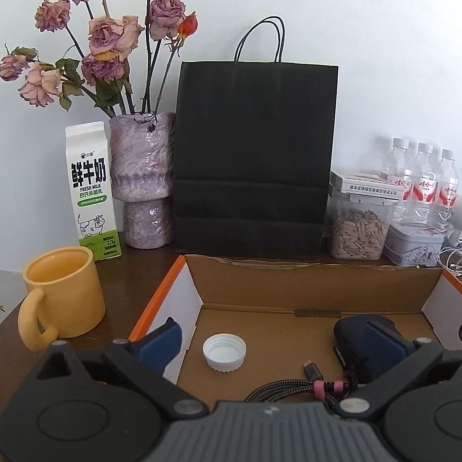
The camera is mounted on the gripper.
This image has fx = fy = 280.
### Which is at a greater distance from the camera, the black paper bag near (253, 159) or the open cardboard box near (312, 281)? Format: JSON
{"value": "black paper bag"}

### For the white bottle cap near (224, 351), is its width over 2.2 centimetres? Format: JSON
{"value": true}

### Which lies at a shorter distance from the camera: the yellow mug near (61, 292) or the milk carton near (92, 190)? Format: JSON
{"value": "yellow mug"}

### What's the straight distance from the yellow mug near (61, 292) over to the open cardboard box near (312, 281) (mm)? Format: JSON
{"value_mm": 280}

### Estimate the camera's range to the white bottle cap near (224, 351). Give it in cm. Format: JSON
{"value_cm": 25.6}

